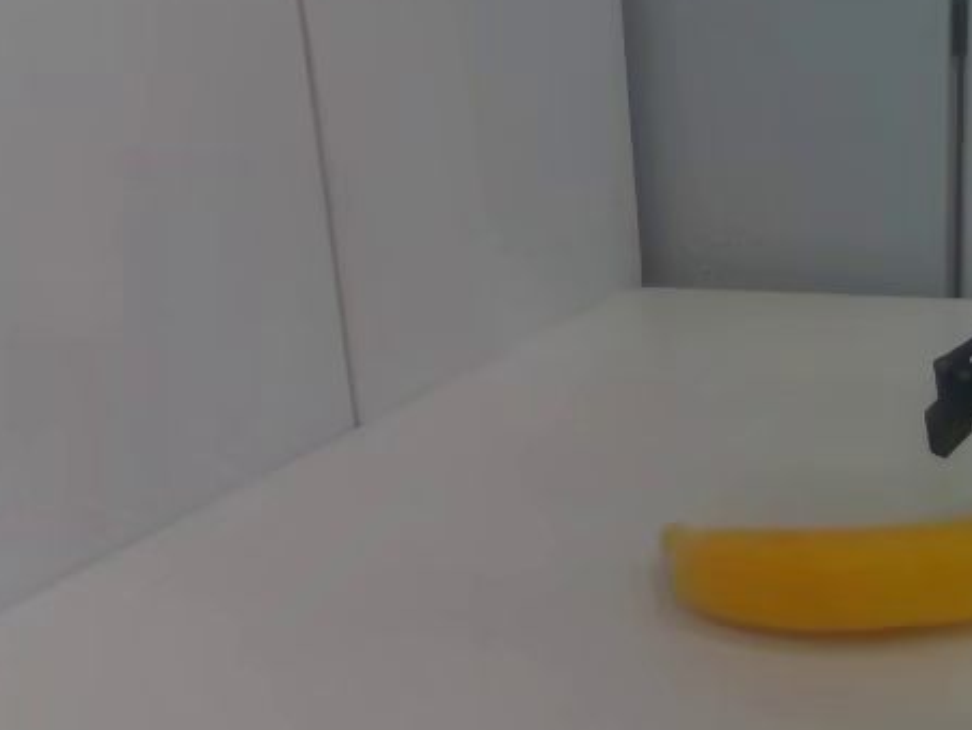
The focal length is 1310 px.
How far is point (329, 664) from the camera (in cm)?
50.1
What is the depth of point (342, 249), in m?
0.751
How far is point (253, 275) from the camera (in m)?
0.690
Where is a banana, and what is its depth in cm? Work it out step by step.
Location: (949, 573)
Opposite edges: (909, 525), (915, 626)
Span in the image = sqrt((915 - 909)^2 + (626 - 525)^2) = 101 px
Actual span: about 3.7 cm
Depth = focal length * actual span / span in the image = 1310 * 3.7 / 101 = 48.0 cm
